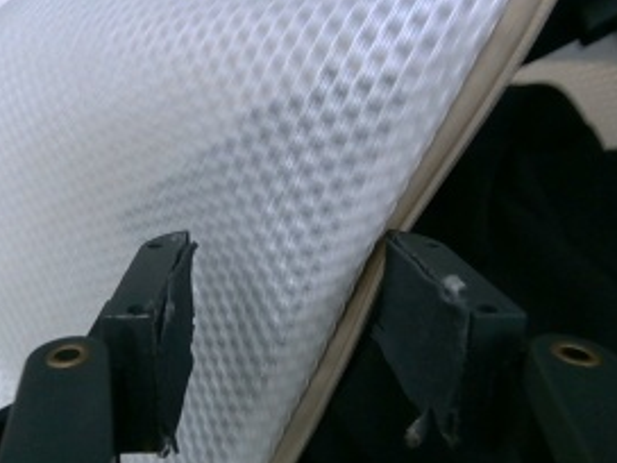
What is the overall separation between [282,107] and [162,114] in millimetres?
38

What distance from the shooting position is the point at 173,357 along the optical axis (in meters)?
0.079

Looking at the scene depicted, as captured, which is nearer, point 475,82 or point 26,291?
point 475,82

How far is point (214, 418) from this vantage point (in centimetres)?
11.6

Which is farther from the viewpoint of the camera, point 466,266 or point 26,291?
point 26,291

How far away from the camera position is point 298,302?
0.111m

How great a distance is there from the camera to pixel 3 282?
16.4 centimetres

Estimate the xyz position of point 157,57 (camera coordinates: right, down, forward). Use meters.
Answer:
(-0.041, -0.047, 0.129)

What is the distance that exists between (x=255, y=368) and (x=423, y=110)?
2.75 inches

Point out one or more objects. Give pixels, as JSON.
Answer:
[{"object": "black garment", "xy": [586, 243]}, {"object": "mesh", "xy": [144, 132]}]

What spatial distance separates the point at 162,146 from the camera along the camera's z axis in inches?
5.12

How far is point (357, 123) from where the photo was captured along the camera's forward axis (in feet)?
0.343

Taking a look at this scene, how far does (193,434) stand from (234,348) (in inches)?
0.89

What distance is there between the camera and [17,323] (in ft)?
0.537

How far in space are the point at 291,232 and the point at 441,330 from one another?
45 millimetres

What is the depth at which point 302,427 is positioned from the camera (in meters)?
0.122

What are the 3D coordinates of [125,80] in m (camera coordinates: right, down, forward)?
(-0.052, -0.043, 0.134)

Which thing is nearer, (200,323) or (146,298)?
(146,298)
